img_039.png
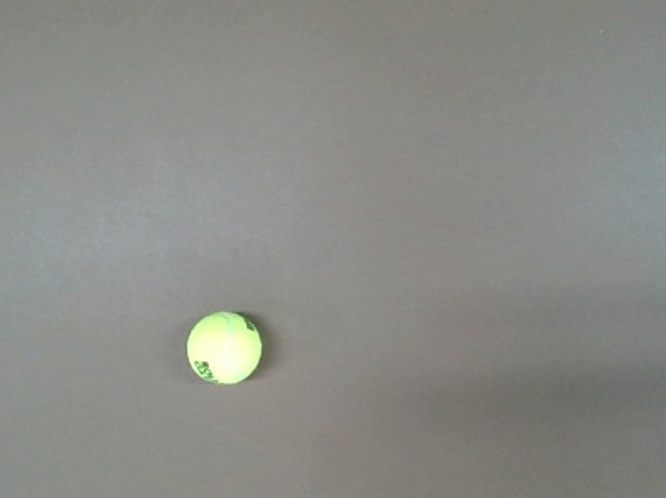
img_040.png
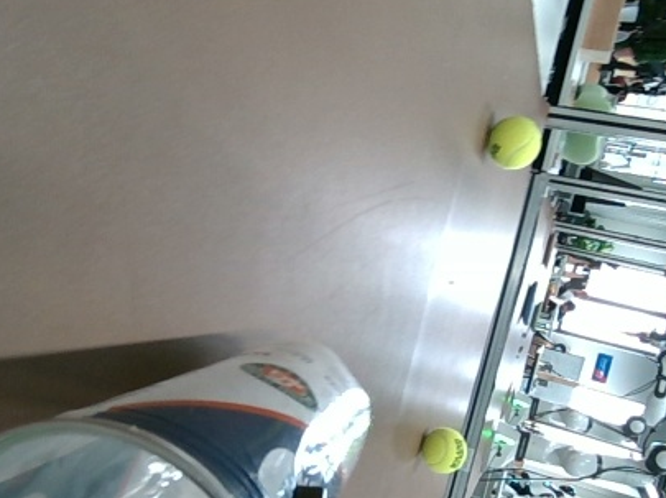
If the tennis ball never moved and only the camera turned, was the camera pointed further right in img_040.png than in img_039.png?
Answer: no
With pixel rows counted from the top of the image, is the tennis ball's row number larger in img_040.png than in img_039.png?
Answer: no
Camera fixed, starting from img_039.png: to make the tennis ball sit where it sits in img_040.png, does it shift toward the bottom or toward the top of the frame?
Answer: toward the top
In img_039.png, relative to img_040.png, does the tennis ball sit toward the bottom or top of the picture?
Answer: bottom
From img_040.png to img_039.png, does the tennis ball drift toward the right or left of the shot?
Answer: left
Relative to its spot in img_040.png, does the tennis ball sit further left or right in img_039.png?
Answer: left
